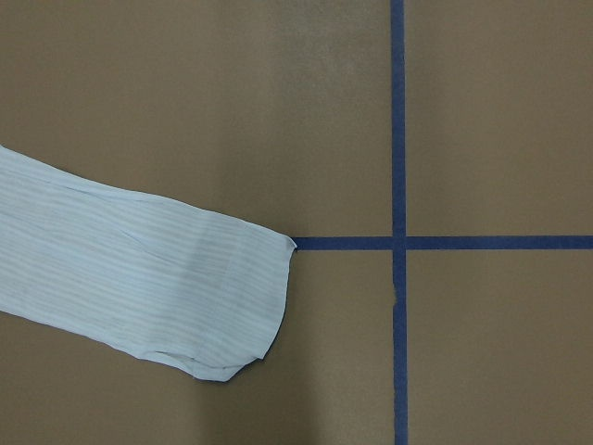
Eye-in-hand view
distance from the spot at (508, 211) to the spot at (497, 365)? Answer in centimeters. Leave out the unit. -> 11.3
Estimate the real-world distance between the spot at (490, 344) and the spot at (246, 219). Answer in centimeters. Leave out the unit. -> 20.3
Based on this photo, what's the distance between the spot at (232, 343) and the spot at (334, 196)? Answer in centimeters. Leave out the unit. -> 13.6
distance from camera to the spot at (490, 344)? Answer in centimeters. Leave out the unit. -> 31.2
what is distance of the spot at (249, 294) to the camera
Answer in centimeters. Leave out the unit. -> 32.5
What's the z-distance of the spot at (508, 211) from the camera? Answer in centimeters. Leave out the unit. -> 31.5
